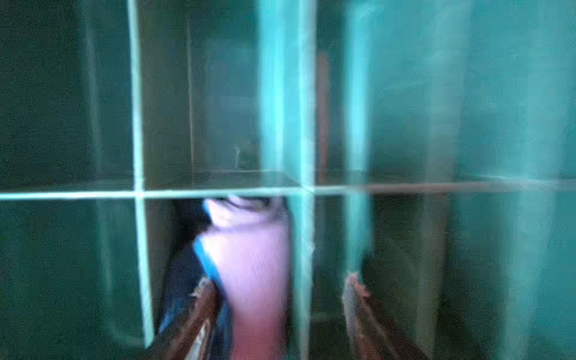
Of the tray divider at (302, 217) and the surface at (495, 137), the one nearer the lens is the tray divider at (302, 217).
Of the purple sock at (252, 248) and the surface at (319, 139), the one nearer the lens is the purple sock at (252, 248).
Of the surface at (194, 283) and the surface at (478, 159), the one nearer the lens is the surface at (194, 283).
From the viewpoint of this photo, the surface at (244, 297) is 8.6 cm away.
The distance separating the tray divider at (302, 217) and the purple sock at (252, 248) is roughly 2.5 cm.
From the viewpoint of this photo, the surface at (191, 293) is 8.7 cm away.
